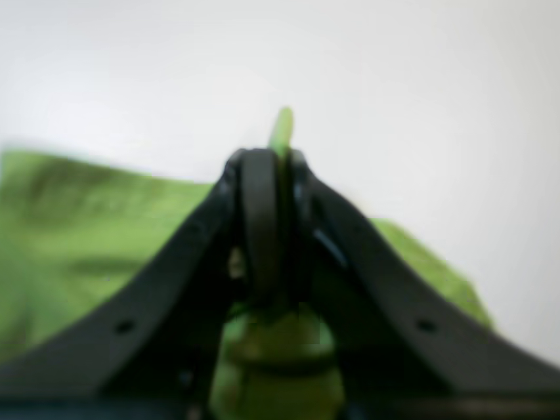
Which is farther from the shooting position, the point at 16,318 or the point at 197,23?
the point at 197,23

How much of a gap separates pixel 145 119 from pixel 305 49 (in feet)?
0.26

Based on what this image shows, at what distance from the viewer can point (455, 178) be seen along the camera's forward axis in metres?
0.15

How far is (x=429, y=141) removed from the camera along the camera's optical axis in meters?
0.15

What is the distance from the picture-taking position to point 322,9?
0.555 ft

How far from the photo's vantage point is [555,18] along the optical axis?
6.83 inches

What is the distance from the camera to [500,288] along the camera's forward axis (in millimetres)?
141

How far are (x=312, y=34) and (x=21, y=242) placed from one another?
0.15 meters

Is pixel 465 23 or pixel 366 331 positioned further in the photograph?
pixel 465 23

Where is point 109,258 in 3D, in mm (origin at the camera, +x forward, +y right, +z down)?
(132, -63, 18)

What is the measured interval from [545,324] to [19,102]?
0.758 ft

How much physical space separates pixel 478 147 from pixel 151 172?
0.14m

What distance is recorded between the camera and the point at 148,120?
0.496 feet

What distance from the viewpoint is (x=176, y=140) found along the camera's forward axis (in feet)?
0.49

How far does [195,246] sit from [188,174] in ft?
0.24

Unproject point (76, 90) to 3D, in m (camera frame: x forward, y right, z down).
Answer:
(0.154, -0.088, -0.052)

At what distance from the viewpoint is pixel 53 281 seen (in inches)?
5.09

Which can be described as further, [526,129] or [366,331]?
[526,129]

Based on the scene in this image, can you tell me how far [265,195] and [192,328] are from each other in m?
0.04

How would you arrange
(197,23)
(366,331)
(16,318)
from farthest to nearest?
(197,23) → (16,318) → (366,331)

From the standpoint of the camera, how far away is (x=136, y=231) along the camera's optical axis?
13.4 centimetres

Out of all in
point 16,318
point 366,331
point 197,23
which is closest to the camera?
point 366,331

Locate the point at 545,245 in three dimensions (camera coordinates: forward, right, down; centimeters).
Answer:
(14.6, 10.8, 1.4)
